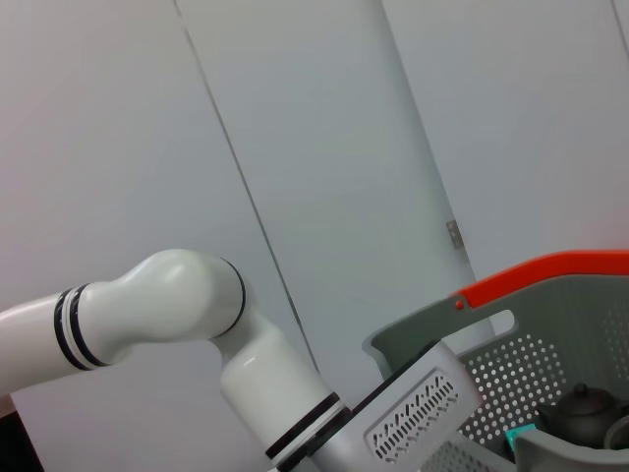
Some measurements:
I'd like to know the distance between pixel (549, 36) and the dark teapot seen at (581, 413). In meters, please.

0.361m or so.

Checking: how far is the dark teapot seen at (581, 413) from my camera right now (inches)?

Around 23.1in.

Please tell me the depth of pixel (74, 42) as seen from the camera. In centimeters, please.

It's roughly 74.2cm from the lens.

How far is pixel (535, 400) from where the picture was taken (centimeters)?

62.8cm, roughly.

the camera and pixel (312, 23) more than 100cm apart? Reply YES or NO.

NO

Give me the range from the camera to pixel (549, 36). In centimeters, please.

I'd say 55.4cm.

